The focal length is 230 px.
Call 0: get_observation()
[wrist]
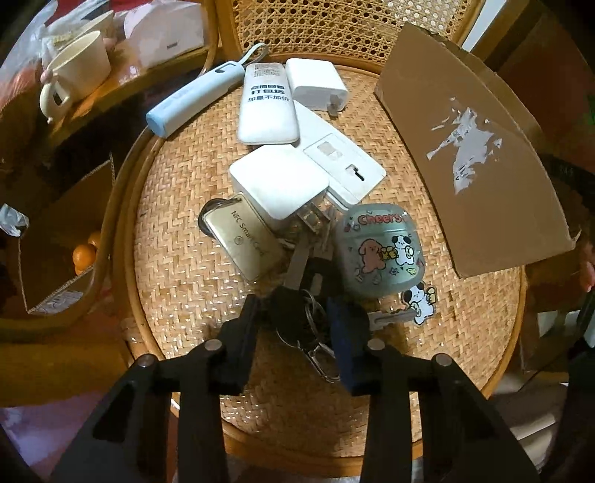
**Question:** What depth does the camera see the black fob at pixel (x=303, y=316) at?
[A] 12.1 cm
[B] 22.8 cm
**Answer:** [A] 12.1 cm

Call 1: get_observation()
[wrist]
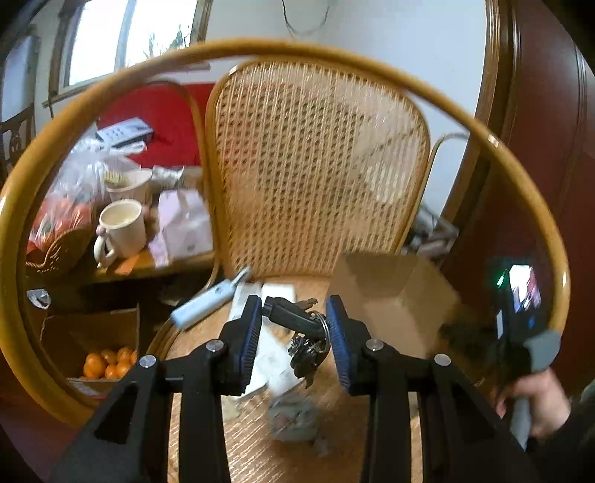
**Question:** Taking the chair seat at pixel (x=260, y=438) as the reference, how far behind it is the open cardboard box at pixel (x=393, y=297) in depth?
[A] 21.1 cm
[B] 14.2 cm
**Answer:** [A] 21.1 cm

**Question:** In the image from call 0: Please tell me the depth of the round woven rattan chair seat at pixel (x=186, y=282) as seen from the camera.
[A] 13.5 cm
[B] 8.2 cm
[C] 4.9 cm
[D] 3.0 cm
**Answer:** [A] 13.5 cm

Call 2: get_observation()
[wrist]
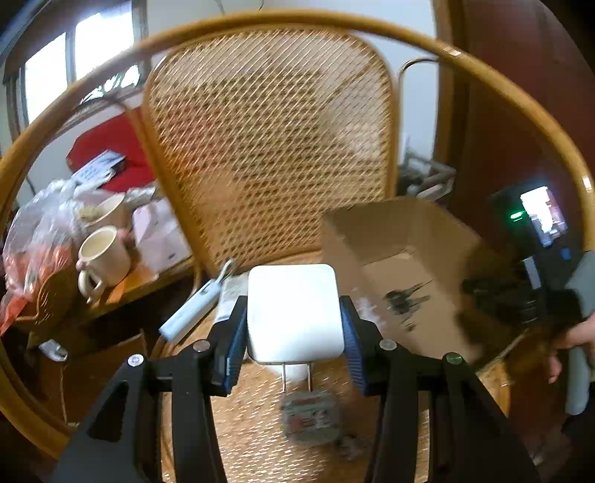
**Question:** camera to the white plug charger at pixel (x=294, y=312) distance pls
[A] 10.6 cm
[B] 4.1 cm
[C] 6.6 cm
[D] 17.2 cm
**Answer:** [A] 10.6 cm

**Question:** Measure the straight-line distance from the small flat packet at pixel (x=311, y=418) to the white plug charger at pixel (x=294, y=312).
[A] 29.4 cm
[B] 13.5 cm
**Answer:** [B] 13.5 cm

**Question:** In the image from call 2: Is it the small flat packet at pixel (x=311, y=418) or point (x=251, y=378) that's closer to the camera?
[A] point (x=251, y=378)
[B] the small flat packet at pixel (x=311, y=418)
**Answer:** [B] the small flat packet at pixel (x=311, y=418)

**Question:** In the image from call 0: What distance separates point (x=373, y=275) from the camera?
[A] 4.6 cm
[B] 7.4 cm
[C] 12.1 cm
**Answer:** [C] 12.1 cm

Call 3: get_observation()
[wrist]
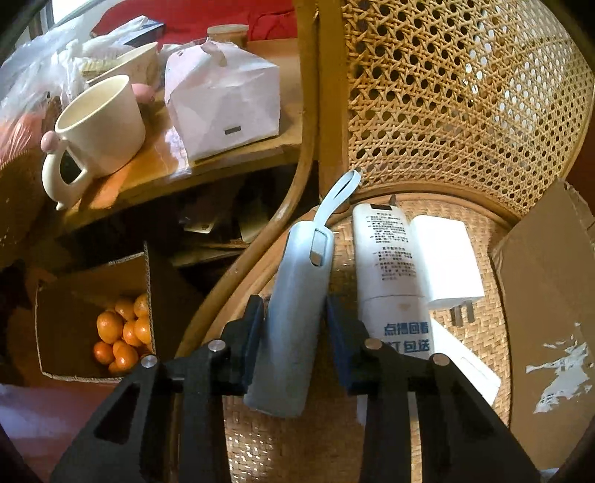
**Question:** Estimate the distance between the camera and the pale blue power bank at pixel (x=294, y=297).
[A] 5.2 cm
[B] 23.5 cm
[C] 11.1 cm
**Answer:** [C] 11.1 cm

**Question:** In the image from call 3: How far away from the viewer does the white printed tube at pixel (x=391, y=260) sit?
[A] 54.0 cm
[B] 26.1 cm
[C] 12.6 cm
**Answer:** [C] 12.6 cm

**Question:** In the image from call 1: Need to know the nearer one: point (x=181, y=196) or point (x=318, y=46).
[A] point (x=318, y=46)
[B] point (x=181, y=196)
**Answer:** [A] point (x=318, y=46)

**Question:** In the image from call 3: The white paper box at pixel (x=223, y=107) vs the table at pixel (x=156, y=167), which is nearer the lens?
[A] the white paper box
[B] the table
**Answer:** [A] the white paper box

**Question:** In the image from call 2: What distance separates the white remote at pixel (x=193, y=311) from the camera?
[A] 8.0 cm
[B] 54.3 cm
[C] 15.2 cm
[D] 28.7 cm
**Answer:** [D] 28.7 cm

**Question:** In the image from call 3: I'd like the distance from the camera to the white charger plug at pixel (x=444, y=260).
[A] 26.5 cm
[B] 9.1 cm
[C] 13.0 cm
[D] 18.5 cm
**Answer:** [C] 13.0 cm

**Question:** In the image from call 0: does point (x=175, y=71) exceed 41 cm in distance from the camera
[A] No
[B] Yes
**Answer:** [A] No

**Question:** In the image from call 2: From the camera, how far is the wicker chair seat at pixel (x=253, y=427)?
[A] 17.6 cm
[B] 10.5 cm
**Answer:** [A] 17.6 cm

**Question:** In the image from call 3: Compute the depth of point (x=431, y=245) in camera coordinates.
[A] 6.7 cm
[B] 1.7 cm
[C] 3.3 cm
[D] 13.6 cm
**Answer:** [D] 13.6 cm

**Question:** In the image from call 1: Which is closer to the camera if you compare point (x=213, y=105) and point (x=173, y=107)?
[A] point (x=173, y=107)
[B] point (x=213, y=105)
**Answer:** [B] point (x=213, y=105)

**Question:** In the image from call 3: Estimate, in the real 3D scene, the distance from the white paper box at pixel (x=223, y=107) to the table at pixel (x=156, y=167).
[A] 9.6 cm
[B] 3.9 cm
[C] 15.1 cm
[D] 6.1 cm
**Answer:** [A] 9.6 cm

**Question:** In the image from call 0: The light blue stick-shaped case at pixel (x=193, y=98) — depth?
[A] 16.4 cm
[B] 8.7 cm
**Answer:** [A] 16.4 cm

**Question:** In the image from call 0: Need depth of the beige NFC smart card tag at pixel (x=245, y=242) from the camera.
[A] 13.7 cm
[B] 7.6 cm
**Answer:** [A] 13.7 cm

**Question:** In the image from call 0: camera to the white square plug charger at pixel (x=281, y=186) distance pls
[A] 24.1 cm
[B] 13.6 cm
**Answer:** [B] 13.6 cm

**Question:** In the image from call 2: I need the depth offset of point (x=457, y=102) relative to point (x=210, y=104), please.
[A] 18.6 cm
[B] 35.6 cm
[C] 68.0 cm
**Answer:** [B] 35.6 cm

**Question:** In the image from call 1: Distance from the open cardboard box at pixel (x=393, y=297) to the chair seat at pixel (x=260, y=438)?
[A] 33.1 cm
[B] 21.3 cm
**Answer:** [A] 33.1 cm

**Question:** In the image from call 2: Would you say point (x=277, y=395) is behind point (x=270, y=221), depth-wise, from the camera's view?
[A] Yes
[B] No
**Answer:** [B] No

